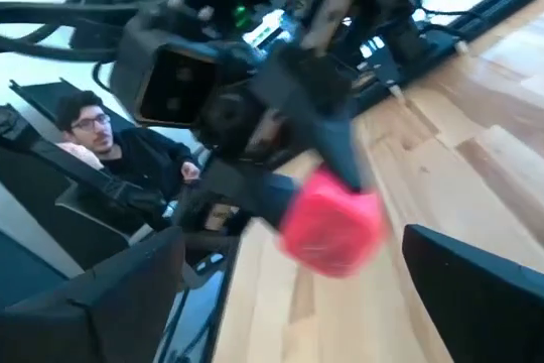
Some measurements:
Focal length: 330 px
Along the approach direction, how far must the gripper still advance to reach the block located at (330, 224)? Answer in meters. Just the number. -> 0.018
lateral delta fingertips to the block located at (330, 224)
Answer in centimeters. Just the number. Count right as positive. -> +1.4
